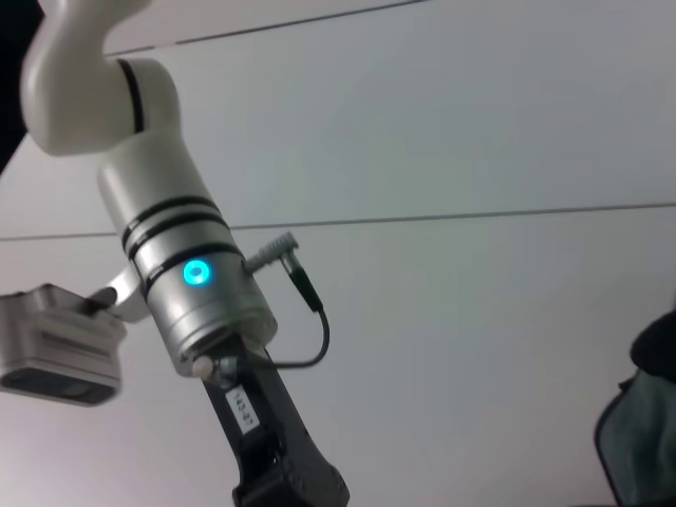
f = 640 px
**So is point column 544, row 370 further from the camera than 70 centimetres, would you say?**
No.

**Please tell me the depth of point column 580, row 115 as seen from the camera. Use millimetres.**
Roughly 645 millimetres.

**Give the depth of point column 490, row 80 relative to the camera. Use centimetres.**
Roughly 71.0 centimetres.

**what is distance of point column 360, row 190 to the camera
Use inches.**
Roughly 26.6 inches.

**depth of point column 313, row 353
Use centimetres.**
Roughly 58.0 centimetres.

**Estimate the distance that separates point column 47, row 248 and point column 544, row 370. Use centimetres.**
Roughly 59.2 centimetres.

